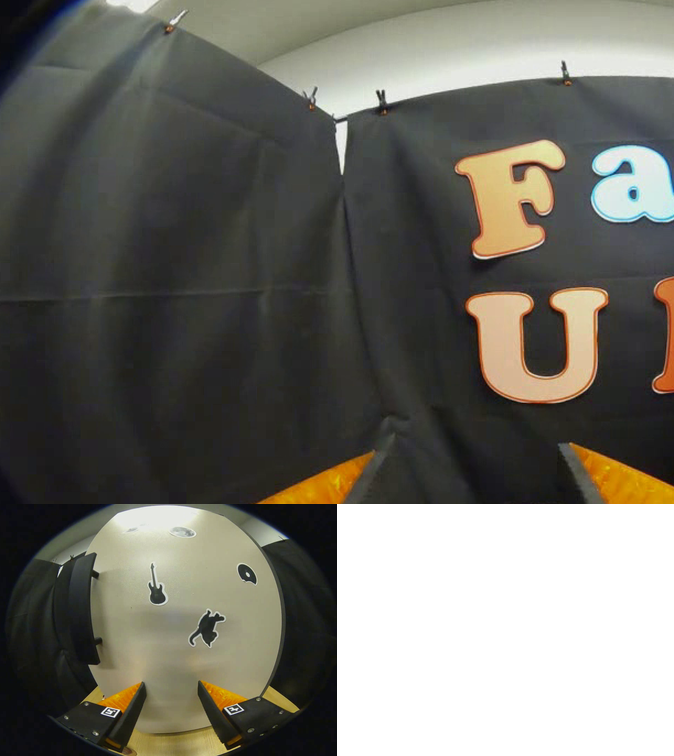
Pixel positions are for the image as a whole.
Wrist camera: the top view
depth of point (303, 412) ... 64.5 centimetres
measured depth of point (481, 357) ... 76.1 centimetres
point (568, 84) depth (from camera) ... 74.7 centimetres
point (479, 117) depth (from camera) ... 87.5 centimetres
